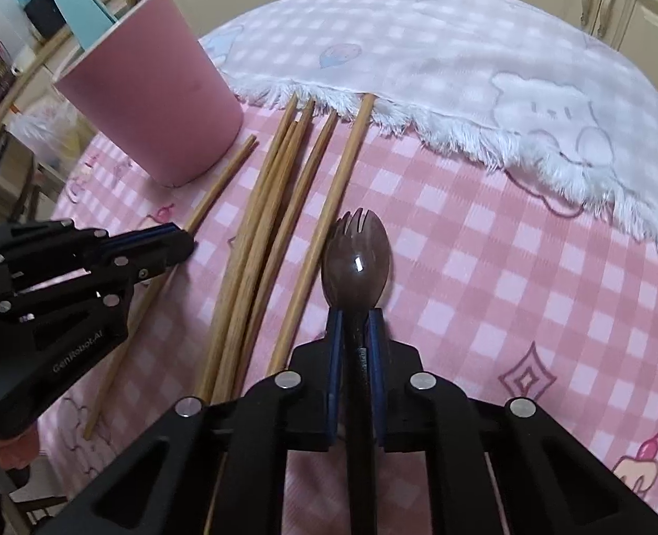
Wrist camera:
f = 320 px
Q1. I'd like to know which is nearer the camera: the white fringed cloth at (484,73) or the dark brown spork at (357,259).
A1. the dark brown spork

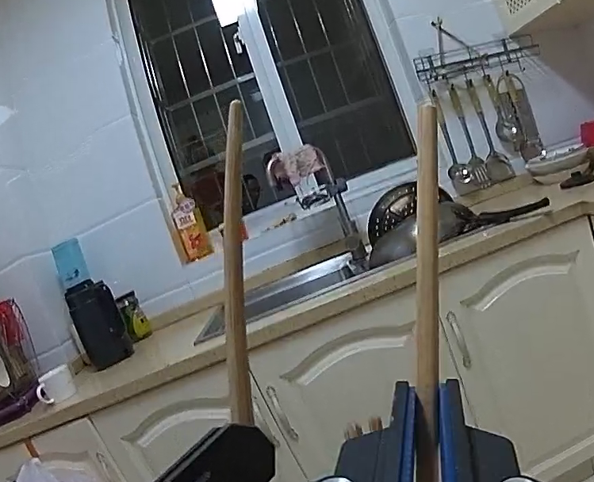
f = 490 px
Q2. I'd like to know which is nearer the camera: the spot at pixel (201,287) or the spot at pixel (295,176).
A2. the spot at pixel (295,176)

